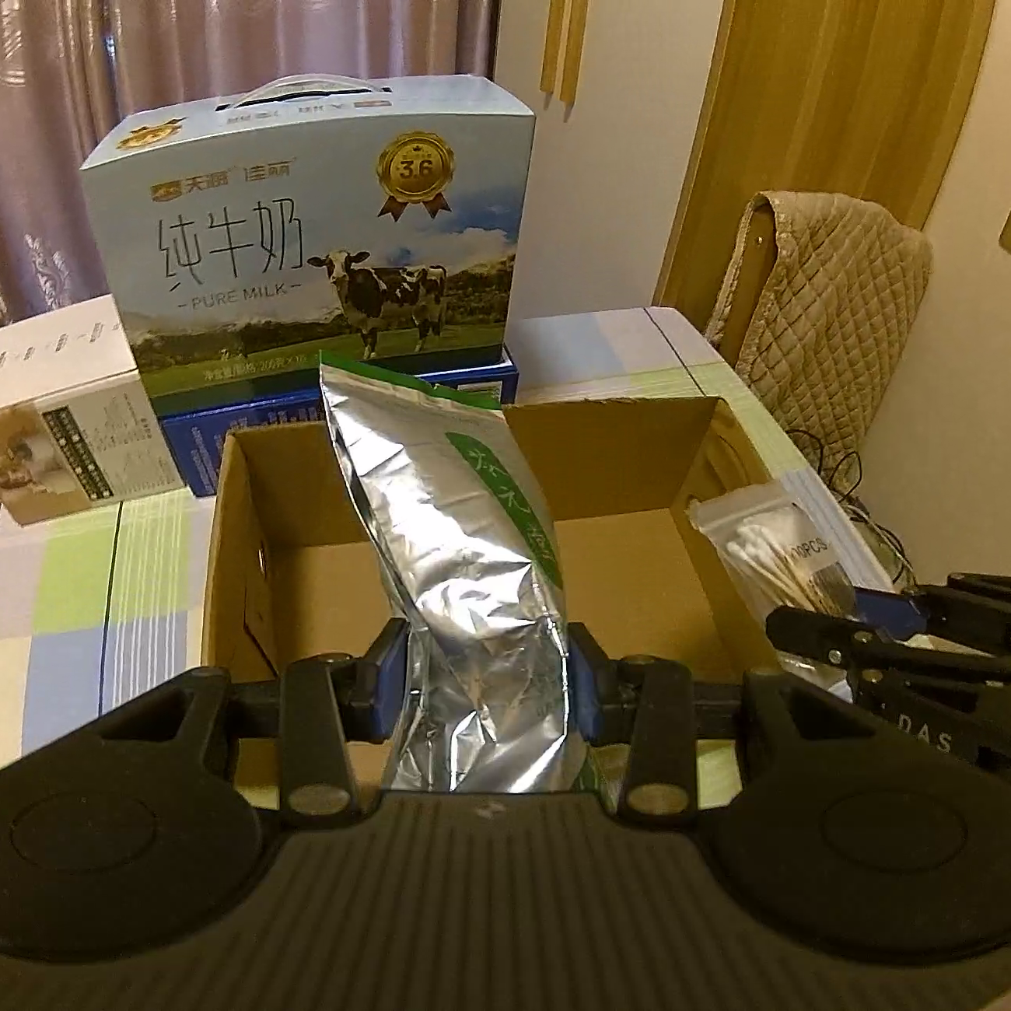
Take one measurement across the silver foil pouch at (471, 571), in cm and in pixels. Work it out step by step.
True size ≈ 4.1 cm
Edge pixels: (387, 586), (557, 557)
Size in the image = √((557 - 387)² + (586 - 557)²) = 172 px
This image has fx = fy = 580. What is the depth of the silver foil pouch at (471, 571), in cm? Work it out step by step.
Distance = focal length · true size / size in the image = 580 · 4.1 / 172 = 13.8 cm
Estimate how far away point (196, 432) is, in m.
0.398
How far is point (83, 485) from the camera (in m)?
0.404
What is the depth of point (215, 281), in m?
0.318
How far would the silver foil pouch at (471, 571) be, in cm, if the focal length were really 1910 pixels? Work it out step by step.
Distance = focal length · true size / size in the image = 1910 · 4.1 / 172 = 45.5 cm
